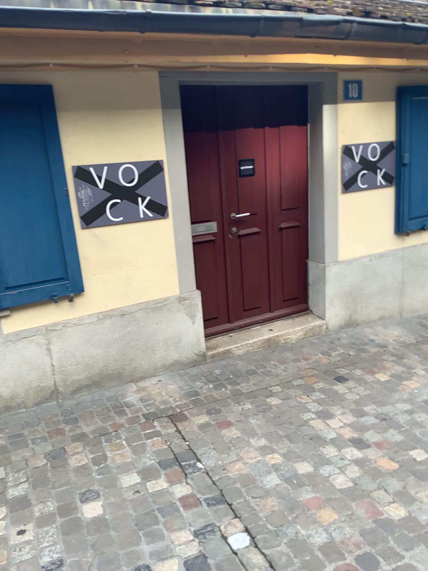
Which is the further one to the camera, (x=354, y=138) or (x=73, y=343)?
(x=354, y=138)

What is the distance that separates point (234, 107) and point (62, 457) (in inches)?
106

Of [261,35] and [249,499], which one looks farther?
[261,35]

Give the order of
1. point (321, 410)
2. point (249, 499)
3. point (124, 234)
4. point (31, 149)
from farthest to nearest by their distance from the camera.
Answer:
point (124, 234) → point (321, 410) → point (31, 149) → point (249, 499)

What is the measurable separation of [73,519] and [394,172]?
3695 mm

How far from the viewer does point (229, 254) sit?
385 cm

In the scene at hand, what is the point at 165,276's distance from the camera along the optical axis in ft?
11.0

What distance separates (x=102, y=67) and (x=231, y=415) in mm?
2170

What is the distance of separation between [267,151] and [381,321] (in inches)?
76.2

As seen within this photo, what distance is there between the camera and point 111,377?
3275mm

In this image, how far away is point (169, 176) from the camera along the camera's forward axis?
3229 mm

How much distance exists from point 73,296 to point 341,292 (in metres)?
2.35

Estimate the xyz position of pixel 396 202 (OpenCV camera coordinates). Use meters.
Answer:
(1.67, -0.69, 4.29)

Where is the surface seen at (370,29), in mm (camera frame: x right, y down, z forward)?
(1083, -1726, 3254)

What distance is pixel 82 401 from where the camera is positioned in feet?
10.0

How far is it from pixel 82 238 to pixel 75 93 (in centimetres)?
87

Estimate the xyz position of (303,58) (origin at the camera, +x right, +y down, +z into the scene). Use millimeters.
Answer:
(593, -1453, 3100)

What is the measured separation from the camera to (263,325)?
13.4 feet

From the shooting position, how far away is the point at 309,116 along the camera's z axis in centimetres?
379

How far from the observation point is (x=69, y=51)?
2.45 metres

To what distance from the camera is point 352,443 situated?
8.39ft

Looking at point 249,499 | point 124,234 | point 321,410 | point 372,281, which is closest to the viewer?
point 249,499

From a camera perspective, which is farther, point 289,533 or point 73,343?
point 73,343
